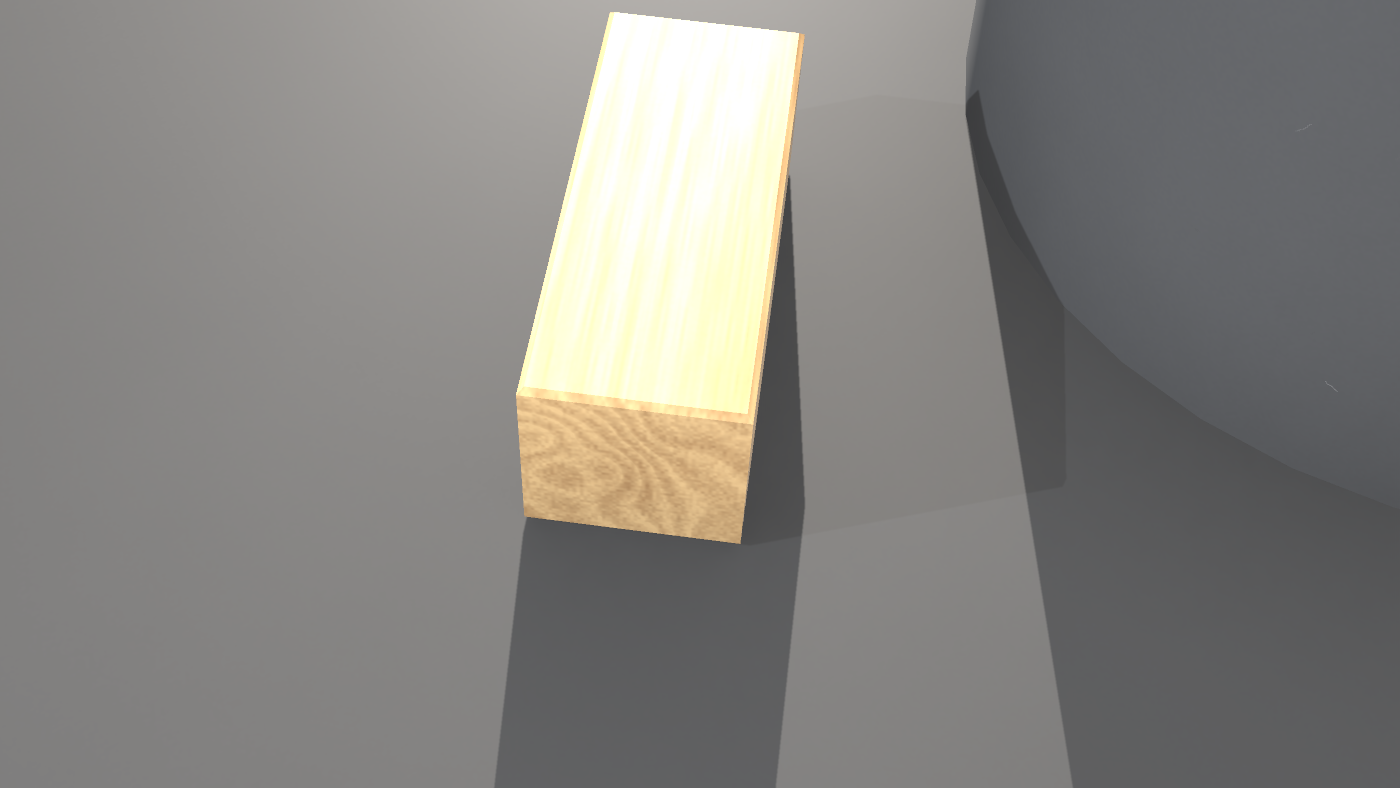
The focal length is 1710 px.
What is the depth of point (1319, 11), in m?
0.193
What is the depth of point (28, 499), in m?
0.230
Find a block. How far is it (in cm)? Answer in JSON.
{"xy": [662, 282], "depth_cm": 22.2}
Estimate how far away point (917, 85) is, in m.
0.290
